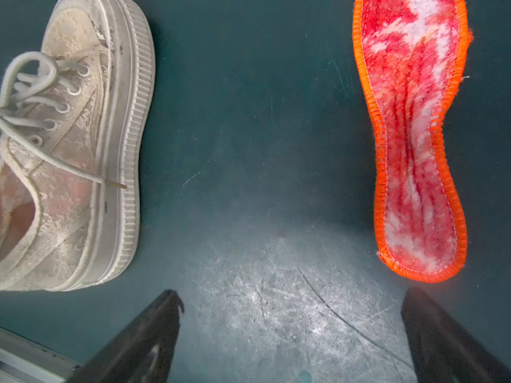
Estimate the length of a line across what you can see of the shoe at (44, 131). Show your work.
Real size ≈ 22.8 cm
Edges: (28, 290), (58, 1)
Apparent size = sqrt((58 - 28)^2 + (290 - 1)^2) = 291 px
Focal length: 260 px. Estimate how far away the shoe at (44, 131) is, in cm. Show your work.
Distance = focal length * real size / apparent size = 260 * 22.8 / 291 = 20.4 cm
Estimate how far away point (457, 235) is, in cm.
16.4
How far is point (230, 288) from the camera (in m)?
0.213
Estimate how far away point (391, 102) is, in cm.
17.8
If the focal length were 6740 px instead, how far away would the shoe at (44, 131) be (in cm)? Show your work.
Distance = focal length * real size / apparent size = 6740 * 22.8 / 291 = 528.1 cm
